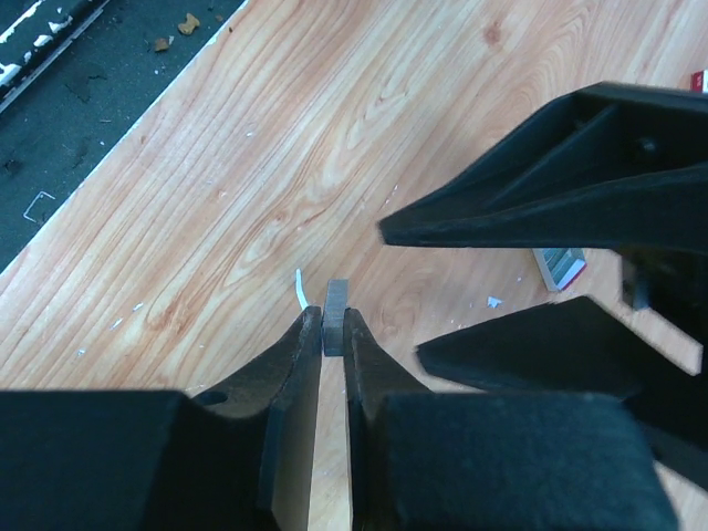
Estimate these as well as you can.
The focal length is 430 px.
What's the depth of the spot at (153, 92) in this frame?

7.8 inches or so.

What's the distance from my viewpoint to the spot at (686, 118)?

I'd estimate 4.1 inches.

How far away does the spot at (430, 353) sit from the point where this was shot?

6.8 inches, roughly.

what's the real distance the spot at (229, 236) to the spot at (657, 278)

The distance is about 6.7 inches.

distance camera the spot at (283, 318)

The spot at (283, 318) sits about 8.5 inches away.

What is the depth value of the spot at (229, 236)?

Approximately 7.9 inches.

quick q: the spot at (300, 73) farther from cam than the spot at (657, 278)?

Yes.

